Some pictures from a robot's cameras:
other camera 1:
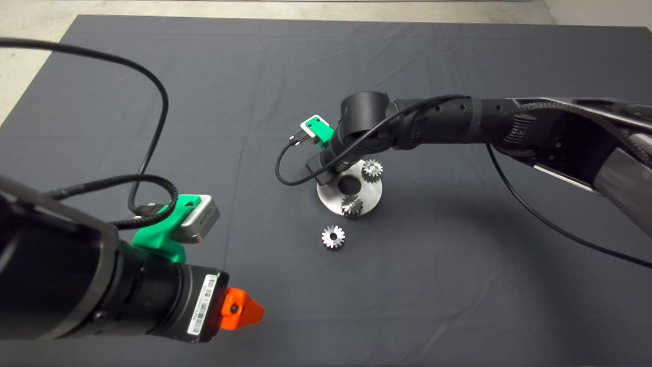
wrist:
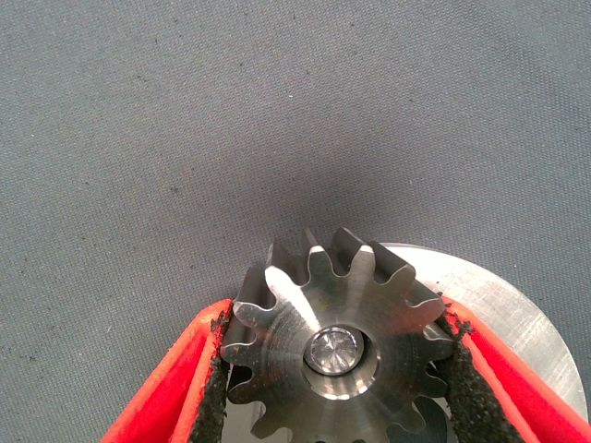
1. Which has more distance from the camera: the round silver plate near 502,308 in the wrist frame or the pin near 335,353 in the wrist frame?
round silver plate
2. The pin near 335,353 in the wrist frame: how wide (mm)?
13
